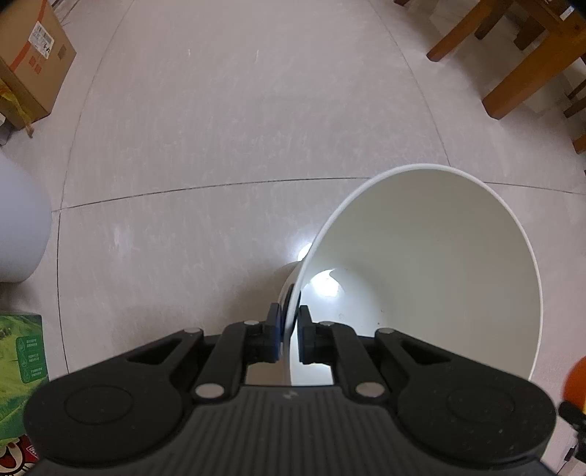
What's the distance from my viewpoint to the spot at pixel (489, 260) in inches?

7.8 inches

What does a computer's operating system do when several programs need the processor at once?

It schedules them, giving each program turns on the processor's cores.

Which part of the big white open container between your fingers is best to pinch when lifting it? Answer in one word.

Rim

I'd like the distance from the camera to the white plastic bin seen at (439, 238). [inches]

8.7 inches

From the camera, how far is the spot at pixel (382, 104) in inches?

18.7 inches

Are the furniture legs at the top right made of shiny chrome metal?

No, the furniture legs at the top right look like brown wood.

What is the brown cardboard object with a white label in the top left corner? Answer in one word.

Box

